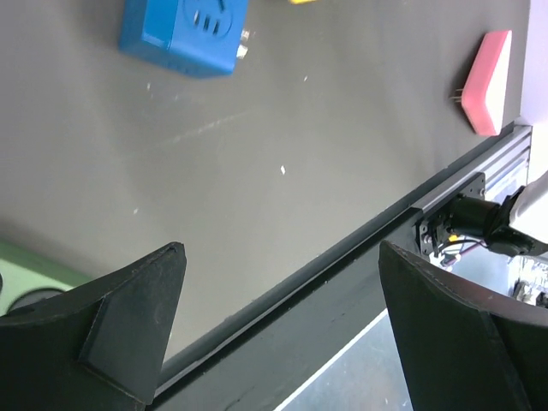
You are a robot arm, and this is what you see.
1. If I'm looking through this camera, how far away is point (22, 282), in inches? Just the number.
7.9
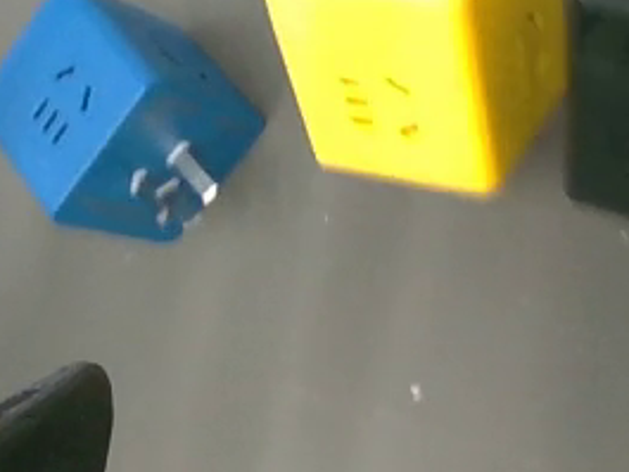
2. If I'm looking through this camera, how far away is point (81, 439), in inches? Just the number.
5.4
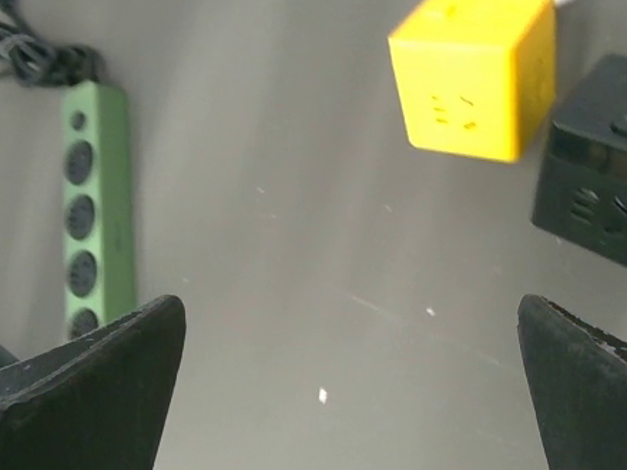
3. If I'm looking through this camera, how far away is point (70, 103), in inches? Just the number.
19.0
